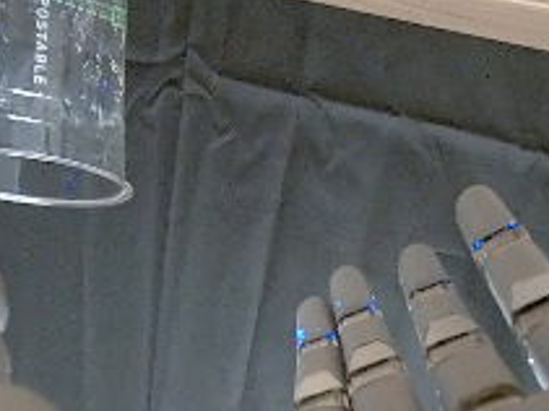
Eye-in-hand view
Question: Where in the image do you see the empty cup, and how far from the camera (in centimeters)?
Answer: (24, 32), 23.1 cm

